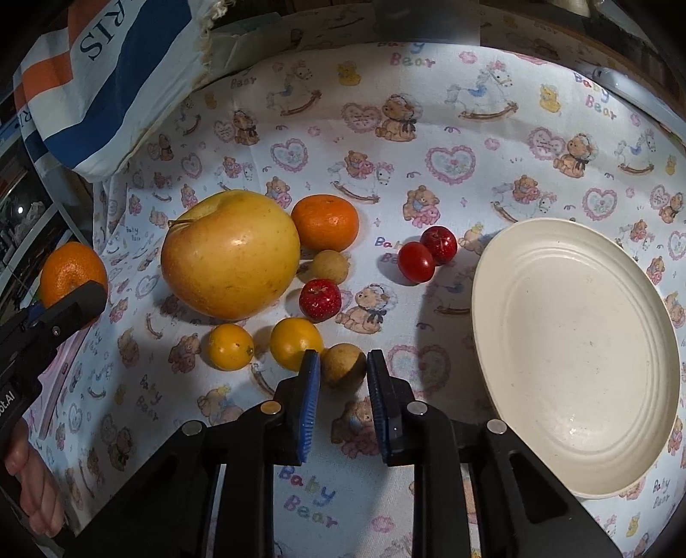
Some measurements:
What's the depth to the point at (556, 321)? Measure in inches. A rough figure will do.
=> 5in
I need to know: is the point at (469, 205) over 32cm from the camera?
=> No
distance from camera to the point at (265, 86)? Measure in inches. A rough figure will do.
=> 6in
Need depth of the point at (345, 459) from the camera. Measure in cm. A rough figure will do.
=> 11cm
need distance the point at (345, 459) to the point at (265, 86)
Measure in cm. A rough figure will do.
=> 25cm
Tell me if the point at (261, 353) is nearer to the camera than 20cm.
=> Yes
